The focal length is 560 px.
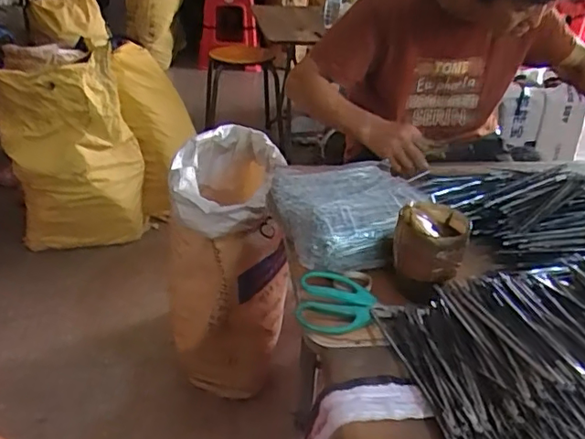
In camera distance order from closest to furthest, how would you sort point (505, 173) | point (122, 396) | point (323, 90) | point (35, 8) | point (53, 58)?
point (505, 173) → point (323, 90) → point (122, 396) → point (53, 58) → point (35, 8)

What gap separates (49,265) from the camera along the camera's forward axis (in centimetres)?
183.8

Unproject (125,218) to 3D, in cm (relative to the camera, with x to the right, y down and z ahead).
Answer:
(-53.3, -0.4, 176.3)

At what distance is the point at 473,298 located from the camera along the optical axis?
0.634m

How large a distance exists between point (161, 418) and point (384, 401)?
938 mm

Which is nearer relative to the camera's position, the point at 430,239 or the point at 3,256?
the point at 430,239

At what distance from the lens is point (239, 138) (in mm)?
1396

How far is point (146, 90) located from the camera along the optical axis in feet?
5.712

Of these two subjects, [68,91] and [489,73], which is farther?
[68,91]

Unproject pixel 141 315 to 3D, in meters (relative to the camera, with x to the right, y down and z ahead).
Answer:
(-0.441, 0.281, 1.610)

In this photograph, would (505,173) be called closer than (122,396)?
Yes

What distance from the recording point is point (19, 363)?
148.3 centimetres

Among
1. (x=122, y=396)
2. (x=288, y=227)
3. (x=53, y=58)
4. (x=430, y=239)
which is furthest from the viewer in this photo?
(x=53, y=58)

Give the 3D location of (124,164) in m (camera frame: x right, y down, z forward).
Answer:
(-0.521, -0.172, 1.714)

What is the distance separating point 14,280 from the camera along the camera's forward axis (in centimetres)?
175.4

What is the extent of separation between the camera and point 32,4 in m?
2.328

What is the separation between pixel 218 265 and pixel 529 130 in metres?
1.948

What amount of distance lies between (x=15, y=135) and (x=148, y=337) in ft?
2.283

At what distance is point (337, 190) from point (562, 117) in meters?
2.119

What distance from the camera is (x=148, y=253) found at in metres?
1.883

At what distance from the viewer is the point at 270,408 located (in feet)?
4.225

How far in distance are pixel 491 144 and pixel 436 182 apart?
475mm

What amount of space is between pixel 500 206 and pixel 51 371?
1.217m
